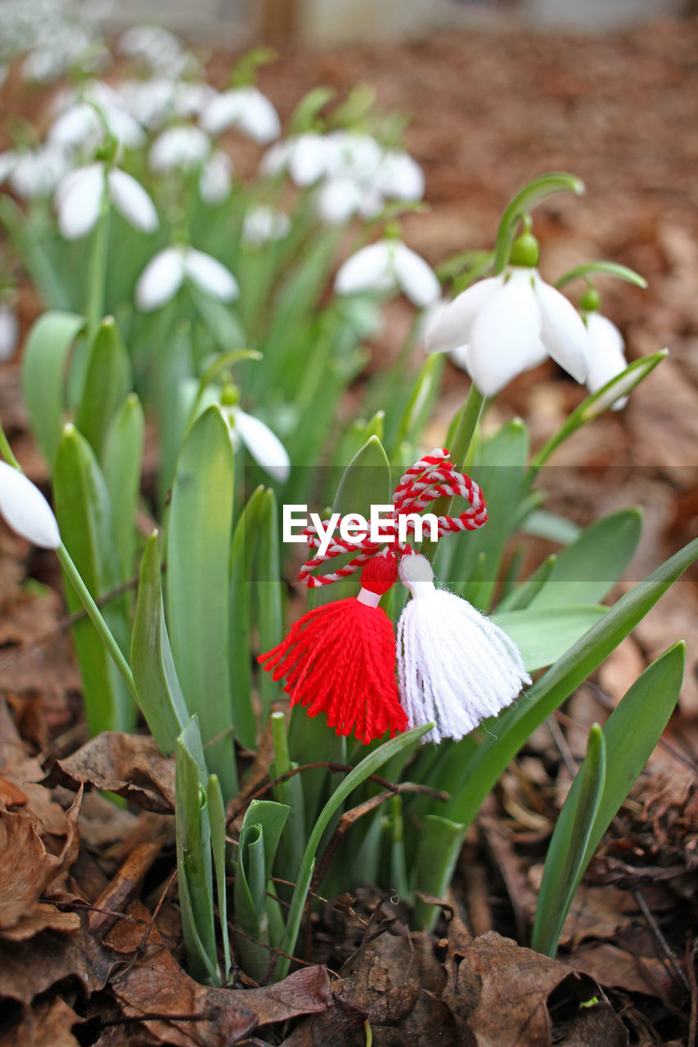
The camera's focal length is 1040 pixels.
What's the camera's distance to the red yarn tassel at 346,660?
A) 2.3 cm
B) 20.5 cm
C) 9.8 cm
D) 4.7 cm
B
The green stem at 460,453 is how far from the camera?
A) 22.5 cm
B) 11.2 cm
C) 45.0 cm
A
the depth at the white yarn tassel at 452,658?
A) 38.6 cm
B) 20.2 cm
B
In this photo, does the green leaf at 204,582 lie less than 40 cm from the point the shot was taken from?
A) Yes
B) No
A
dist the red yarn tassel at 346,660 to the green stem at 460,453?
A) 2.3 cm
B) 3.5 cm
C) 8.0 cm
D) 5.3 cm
D
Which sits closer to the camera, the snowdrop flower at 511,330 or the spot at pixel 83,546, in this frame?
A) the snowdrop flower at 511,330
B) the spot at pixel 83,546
A
